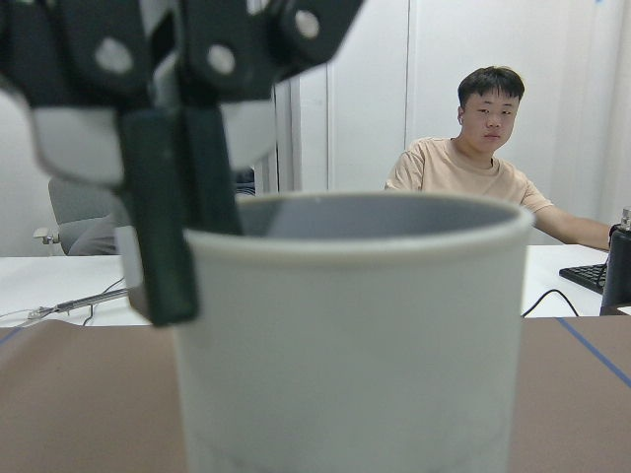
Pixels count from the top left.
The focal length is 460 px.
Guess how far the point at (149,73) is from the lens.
Approx. 0.093 metres.
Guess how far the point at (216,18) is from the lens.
Approx. 0.099 metres.
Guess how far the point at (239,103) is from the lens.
Approx. 0.107 metres.
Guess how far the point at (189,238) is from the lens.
Approx. 0.099 metres.
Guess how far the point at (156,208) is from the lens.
Approx. 0.097 metres.
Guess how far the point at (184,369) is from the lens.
Approx. 0.110 metres.
